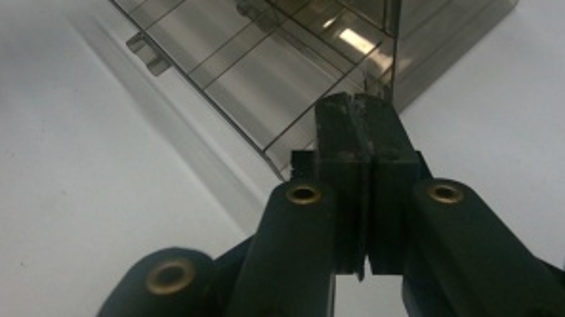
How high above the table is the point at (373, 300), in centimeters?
around 0.0 centimetres

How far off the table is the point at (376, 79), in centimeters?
around 4.3 centimetres

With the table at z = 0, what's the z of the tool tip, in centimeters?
around 11.8 centimetres

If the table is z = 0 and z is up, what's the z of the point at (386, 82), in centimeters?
around 4.0 centimetres

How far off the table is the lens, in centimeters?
around 21.5 centimetres

